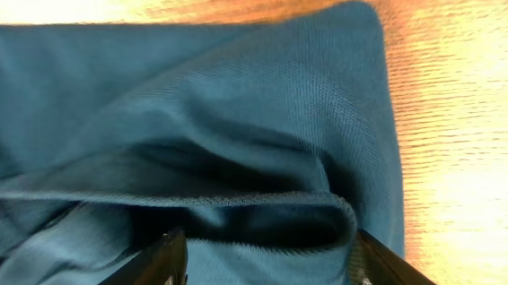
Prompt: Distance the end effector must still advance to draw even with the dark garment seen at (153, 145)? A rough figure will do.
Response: 0.07 meters forward.

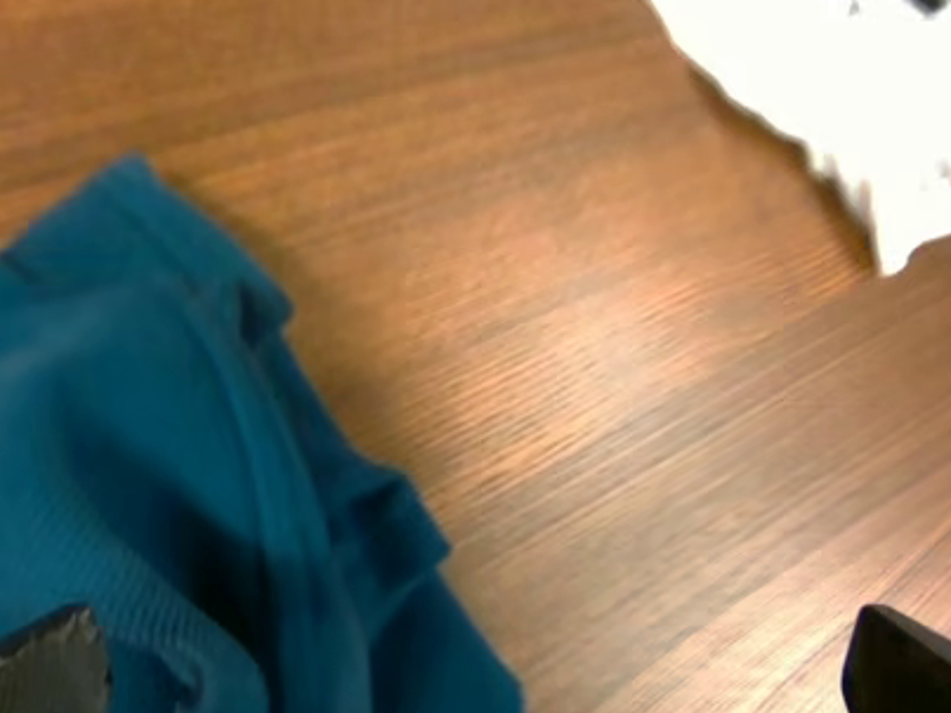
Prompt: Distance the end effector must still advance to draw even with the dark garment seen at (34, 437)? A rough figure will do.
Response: 0.09 meters forward.

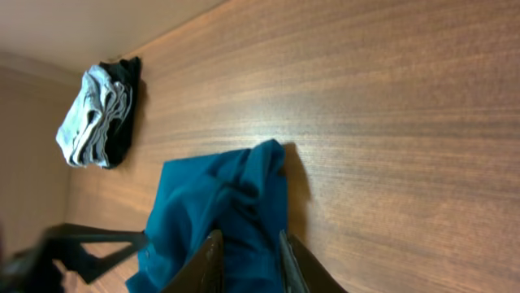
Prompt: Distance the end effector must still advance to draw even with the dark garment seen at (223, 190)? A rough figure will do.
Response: 0.16 meters forward.

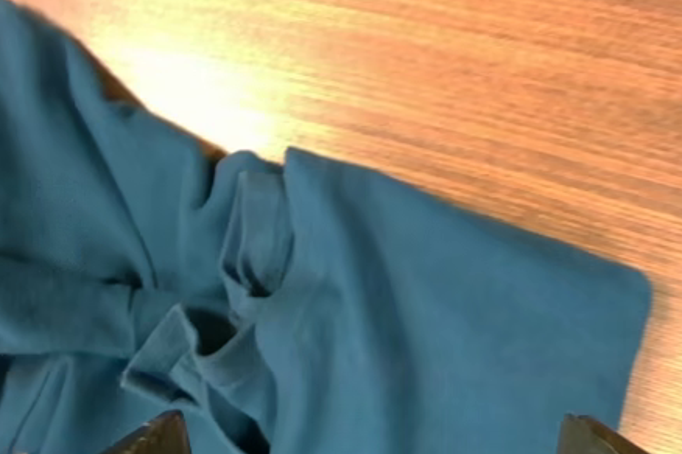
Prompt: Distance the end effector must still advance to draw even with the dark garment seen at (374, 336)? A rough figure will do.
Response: 0.14 meters forward.

